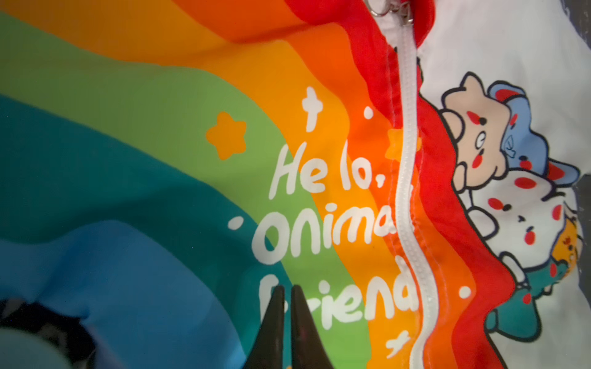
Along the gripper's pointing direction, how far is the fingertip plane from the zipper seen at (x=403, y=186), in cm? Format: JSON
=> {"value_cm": 5.5}
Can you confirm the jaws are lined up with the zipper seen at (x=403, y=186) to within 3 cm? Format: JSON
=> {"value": false}
